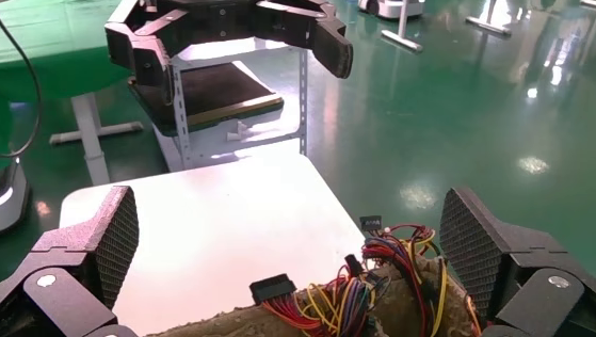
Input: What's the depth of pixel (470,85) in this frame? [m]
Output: That's 3.14 meters.
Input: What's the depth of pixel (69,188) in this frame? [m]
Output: That's 2.15 meters.
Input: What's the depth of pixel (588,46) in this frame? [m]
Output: That's 3.75 meters.
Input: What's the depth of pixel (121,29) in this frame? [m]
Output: That's 0.26 meters.
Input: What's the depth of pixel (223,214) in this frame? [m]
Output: That's 0.97 meters.
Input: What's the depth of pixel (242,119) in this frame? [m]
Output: That's 1.85 meters.
